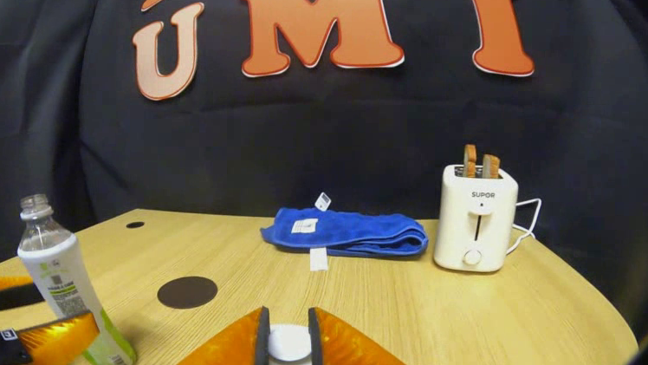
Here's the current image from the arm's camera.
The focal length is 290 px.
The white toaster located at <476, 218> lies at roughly 36.9 centimeters from the camera.
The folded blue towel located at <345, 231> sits 53.7 centimeters from the camera.
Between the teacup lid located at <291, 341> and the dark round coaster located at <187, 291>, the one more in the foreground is the teacup lid.
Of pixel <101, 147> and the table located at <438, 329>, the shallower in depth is the table located at <438, 329>.
